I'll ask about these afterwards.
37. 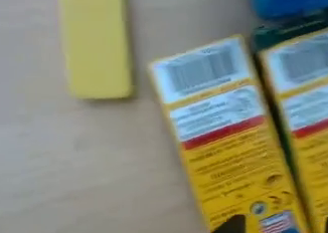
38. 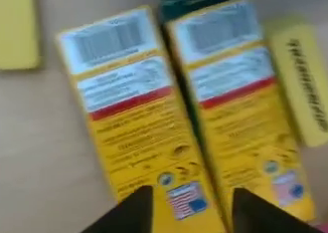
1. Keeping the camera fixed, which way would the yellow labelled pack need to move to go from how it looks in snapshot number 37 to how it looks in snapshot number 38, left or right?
left
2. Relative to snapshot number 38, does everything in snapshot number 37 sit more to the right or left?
right
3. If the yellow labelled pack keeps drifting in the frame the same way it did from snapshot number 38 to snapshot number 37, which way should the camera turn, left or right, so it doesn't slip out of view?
right
